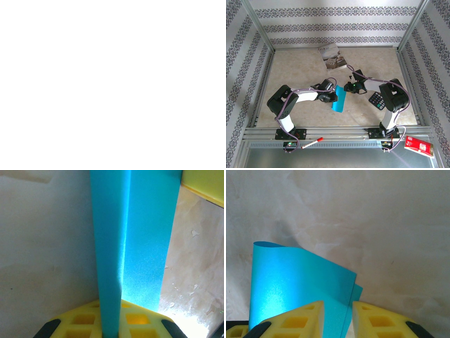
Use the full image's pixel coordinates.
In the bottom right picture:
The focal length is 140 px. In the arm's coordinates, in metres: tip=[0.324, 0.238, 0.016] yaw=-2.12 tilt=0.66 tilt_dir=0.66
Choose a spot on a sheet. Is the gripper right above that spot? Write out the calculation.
Sheet: pixel (296, 282)
Spot straight below the gripper: (342, 304)
Gap right in the image ~ -0.040 m
Gap up in the image ~ 0.010 m
Image right, in the arm's axes = (cos(yaw), sin(yaw)) = (cos(-2.12), sin(-2.12)) = (-0.522, -0.853)
Image up, in the arm's axes = (-sin(yaw), cos(yaw)) = (0.853, -0.522)
Move = gap right * image right + gap up * image up = -0.040 * (-0.522, -0.853) + 0.010 * (0.853, -0.522) = (0.029, 0.029) m
Target = tip + move = (0.324, 0.238) + (0.029, 0.029) = (0.353, 0.267) m
Length of the move = sqrt(0.029**2 + 0.029**2) = 0.041 m
Lined up (within 0.02 m)? 0.041 >= 0.02, so no
